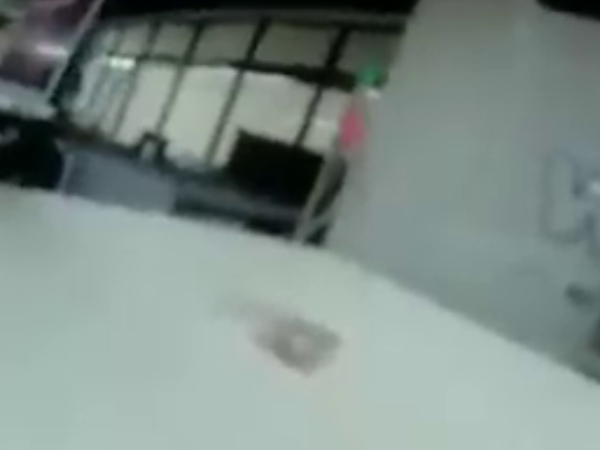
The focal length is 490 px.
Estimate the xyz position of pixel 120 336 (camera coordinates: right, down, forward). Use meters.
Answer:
(-0.134, 0.081, 0.345)

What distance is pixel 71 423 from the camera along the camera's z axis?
0.711ft

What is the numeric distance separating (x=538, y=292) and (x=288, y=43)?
2993 mm

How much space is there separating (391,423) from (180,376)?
16.9cm

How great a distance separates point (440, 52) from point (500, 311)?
64.49 inches

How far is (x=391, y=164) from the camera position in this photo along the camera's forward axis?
2.968 m

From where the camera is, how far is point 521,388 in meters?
0.628

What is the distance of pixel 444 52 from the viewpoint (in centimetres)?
289.6

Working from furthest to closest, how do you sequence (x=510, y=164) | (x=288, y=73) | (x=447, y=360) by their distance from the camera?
1. (x=288, y=73)
2. (x=510, y=164)
3. (x=447, y=360)

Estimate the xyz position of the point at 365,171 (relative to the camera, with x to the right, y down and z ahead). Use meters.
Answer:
(0.406, -0.339, 3.067)

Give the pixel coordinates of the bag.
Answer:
(292, 336)

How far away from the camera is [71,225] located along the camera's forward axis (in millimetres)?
626

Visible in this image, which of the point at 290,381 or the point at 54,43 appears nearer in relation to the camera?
the point at 290,381

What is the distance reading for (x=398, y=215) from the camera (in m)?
2.870

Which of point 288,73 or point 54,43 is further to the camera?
point 288,73

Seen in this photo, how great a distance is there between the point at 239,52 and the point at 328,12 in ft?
3.374

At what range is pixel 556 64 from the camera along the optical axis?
2476 millimetres

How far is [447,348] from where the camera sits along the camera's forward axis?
71.8 cm
